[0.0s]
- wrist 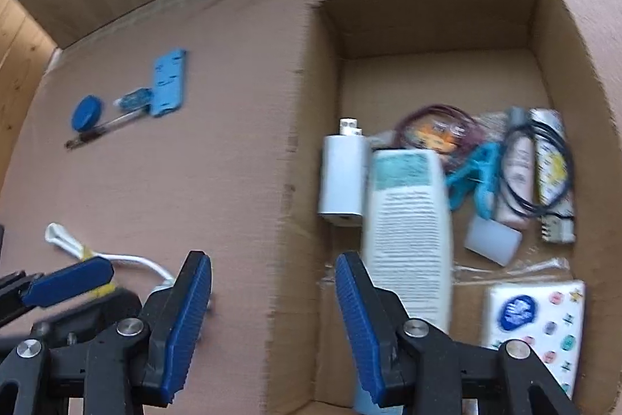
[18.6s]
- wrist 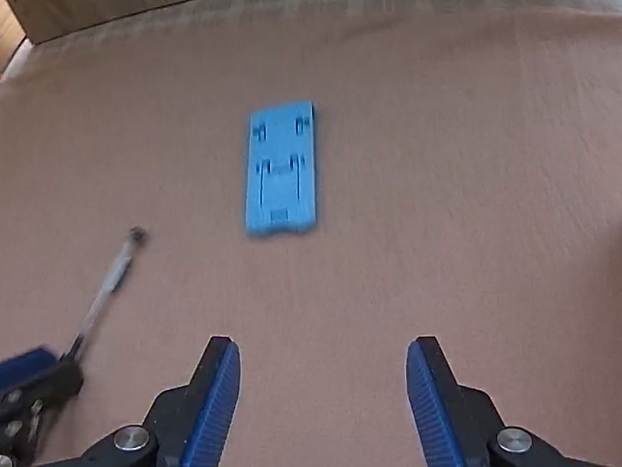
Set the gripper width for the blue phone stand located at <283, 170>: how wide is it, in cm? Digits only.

3.7

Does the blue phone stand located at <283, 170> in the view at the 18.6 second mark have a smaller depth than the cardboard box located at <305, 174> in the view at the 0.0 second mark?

No

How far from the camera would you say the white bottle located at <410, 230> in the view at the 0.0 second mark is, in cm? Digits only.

16.7

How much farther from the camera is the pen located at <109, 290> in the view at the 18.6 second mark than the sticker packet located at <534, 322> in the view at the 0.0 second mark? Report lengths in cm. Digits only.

12.3

